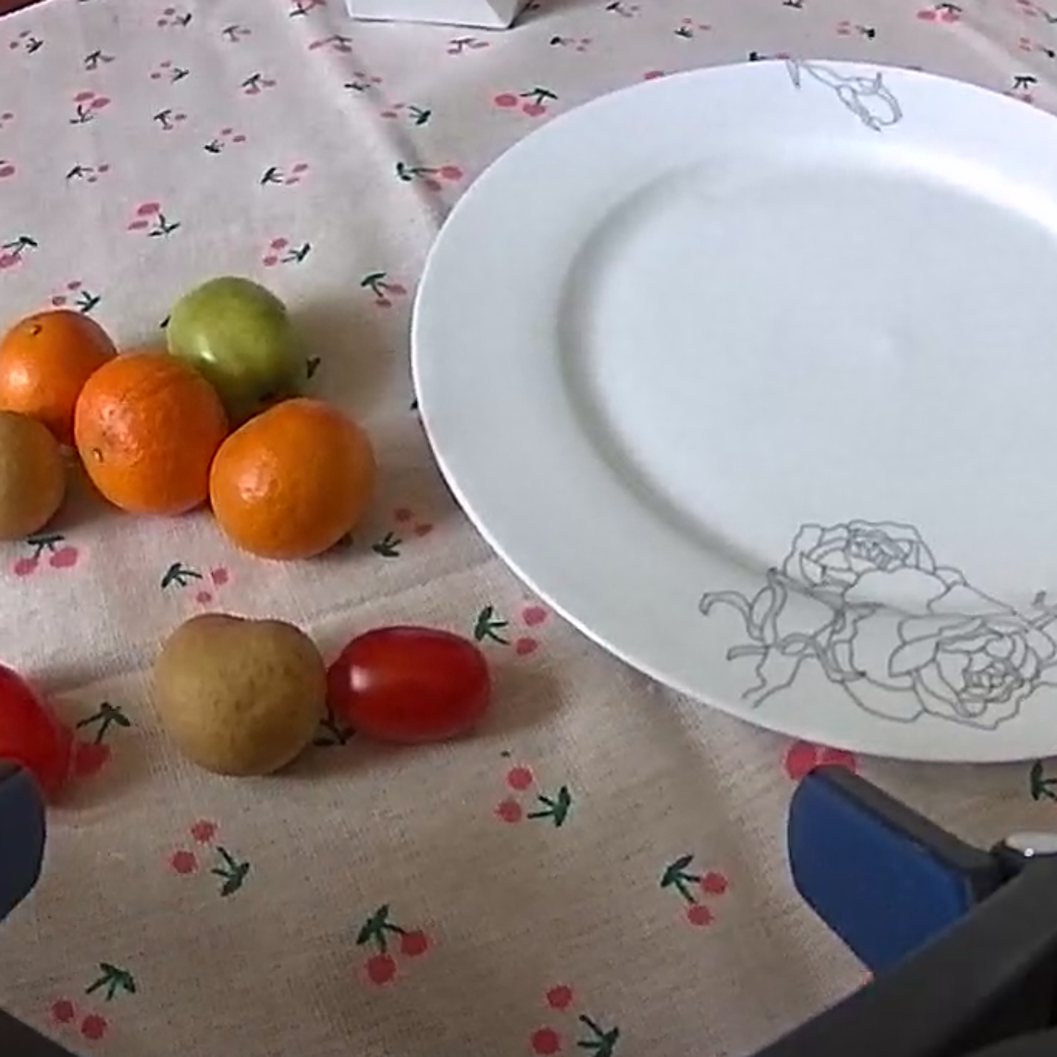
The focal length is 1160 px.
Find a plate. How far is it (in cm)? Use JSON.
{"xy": [873, 408], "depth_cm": 22.5}
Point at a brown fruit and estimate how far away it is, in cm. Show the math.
Pixel: (240, 694)
Edge pixels: (151, 688), (325, 705)
Apparent size = sqrt((325 - 151)^2 + (705 - 688)^2) = 175 px
Actual size ≈ 2.9 cm
Depth = focal length * actual size / apparent size = 1160 * 2.9 / 175 = 19.2 cm
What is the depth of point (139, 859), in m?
0.183
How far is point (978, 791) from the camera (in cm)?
17.5
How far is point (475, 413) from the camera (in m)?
0.224
